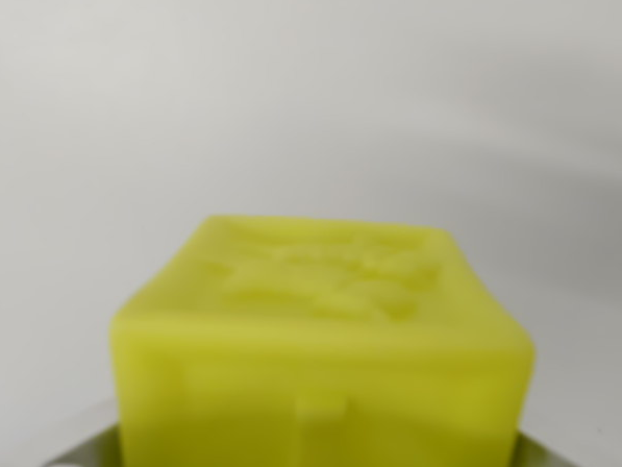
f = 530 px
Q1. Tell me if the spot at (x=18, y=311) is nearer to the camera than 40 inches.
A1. Yes.

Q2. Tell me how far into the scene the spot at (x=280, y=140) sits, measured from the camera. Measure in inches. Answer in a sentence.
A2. The distance between the camera and the spot at (x=280, y=140) comes out to 14.1 inches.

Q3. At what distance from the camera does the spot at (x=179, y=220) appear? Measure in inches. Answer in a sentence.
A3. The range from the camera to the spot at (x=179, y=220) is 14.9 inches.

